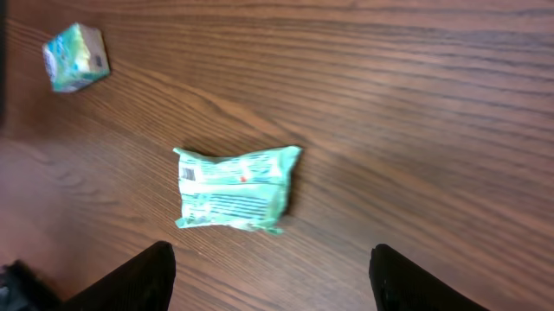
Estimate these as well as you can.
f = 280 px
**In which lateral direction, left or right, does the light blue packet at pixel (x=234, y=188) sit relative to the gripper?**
Left!

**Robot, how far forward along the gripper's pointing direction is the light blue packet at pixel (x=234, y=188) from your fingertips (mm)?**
132 millimetres ahead.

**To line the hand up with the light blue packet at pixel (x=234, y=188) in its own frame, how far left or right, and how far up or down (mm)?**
You'd move 35 millimetres left and 54 millimetres down.

